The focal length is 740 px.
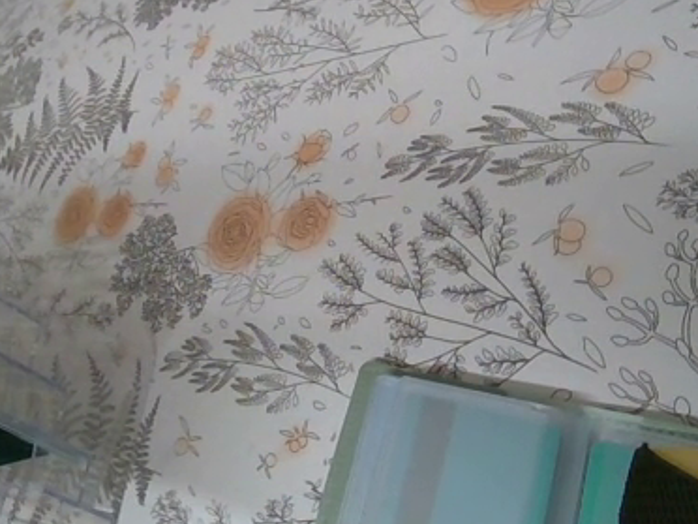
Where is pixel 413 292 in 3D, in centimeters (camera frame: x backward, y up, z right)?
(-29.4, -1.1, 2.4)

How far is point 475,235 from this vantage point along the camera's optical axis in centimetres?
28.7

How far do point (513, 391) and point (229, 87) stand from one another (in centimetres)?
23.8

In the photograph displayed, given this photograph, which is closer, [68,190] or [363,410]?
[363,410]

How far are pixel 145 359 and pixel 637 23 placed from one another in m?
0.264

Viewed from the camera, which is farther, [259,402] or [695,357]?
[259,402]

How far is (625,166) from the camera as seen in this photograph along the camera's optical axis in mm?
265

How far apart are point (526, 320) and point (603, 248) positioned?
0.115ft

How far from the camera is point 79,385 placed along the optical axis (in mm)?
385

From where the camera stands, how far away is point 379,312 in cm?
29.9

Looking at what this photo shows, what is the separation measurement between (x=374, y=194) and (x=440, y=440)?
114 millimetres

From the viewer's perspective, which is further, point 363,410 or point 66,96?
point 66,96

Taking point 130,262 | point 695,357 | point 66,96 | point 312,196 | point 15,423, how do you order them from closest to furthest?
1. point 695,357
2. point 15,423
3. point 312,196
4. point 130,262
5. point 66,96

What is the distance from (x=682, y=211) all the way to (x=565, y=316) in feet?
0.164

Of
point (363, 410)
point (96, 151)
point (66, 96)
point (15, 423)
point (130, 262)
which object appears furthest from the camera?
point (66, 96)

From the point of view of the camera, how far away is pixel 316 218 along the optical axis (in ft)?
1.096

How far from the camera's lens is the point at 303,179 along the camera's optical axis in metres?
0.348

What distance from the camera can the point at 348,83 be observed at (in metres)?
0.354

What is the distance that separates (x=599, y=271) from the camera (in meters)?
0.257

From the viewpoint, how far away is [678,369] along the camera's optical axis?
23.4 cm

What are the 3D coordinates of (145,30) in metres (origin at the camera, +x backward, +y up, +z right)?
(-0.481, 0.158, -0.139)

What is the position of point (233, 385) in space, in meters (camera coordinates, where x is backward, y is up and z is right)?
(-0.326, -0.055, -0.052)

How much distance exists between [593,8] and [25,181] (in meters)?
0.390
